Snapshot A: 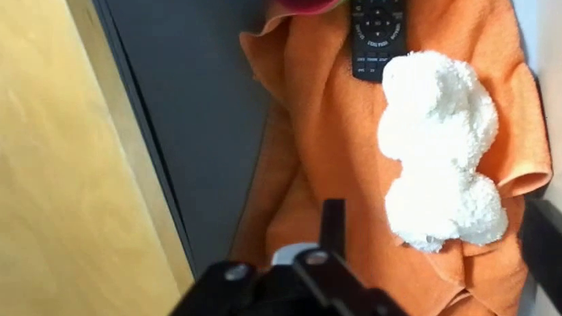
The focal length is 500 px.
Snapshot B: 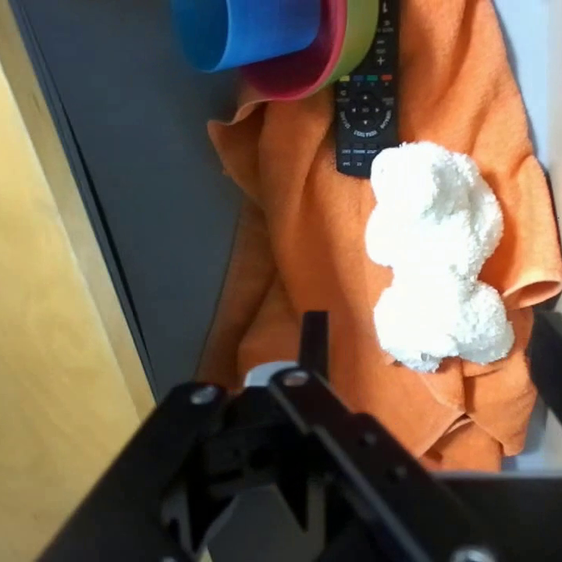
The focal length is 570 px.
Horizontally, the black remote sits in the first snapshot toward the right.
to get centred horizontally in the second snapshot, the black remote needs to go left.
